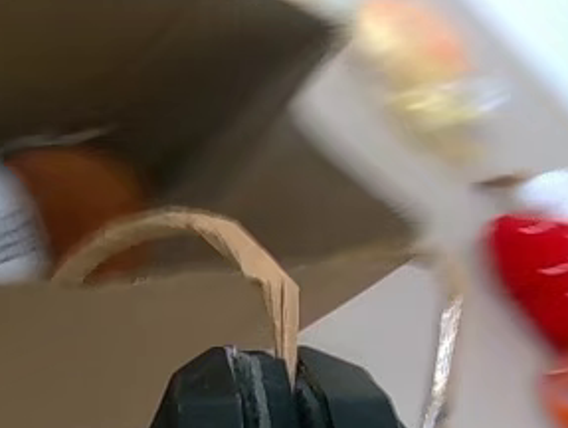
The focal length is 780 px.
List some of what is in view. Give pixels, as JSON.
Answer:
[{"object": "brown plush toy", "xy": [80, 193]}]

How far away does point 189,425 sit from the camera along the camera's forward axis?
0.07 meters

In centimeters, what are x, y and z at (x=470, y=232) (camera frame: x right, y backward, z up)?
(11.4, -50.0, -1.3)

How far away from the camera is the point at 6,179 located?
226mm

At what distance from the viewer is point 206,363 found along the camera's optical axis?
8.1cm

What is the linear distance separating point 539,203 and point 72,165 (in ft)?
1.19

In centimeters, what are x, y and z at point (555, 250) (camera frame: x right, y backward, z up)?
(14.8, -45.0, -2.1)

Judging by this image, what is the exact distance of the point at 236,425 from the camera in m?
0.07

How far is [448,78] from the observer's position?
57.9 centimetres

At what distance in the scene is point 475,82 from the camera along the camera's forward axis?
559 mm

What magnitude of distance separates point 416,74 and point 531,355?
22.2cm

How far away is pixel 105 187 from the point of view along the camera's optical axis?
0.25 meters

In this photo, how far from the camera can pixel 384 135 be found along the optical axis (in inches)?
21.08
